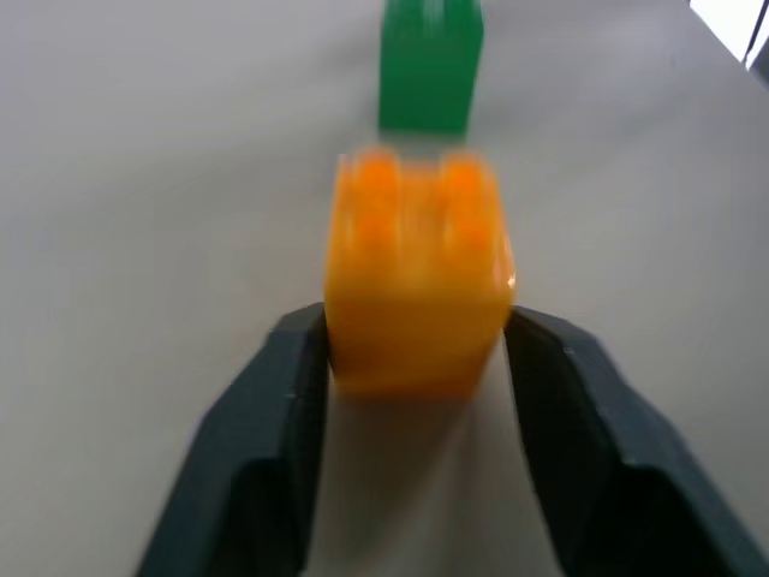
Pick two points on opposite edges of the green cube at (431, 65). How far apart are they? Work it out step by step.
Real span ≈ 3.2 cm
Opposite edges: (380, 63), (477, 67)
Span in the image = √((477 - 380)² + (67 - 63)²) = 97 px
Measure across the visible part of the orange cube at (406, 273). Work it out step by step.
Real span ≈ 3.3 cm
Opposite edges: (327, 271), (515, 276)
Span in the image = √((515 - 327)² + (276 - 271)²) = 188 px
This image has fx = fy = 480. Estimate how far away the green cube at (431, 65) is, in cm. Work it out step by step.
Depth = focal length · real span / span in the image = 480 · 3.2 / 97 = 15.8 cm
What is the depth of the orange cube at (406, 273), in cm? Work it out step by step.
Depth = focal length · real span / span in the image = 480 · 3.3 / 188 = 8.4 cm
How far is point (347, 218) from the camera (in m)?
0.087
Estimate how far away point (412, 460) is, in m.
0.093
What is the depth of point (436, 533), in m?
0.087
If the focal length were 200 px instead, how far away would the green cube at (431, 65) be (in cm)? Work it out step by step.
Depth = focal length · real span / span in the image = 200 · 3.2 / 97 = 6.6 cm
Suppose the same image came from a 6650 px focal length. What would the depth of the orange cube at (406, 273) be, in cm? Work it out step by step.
Depth = focal length · real span / span in the image = 6650 · 3.3 / 188 = 116.7 cm
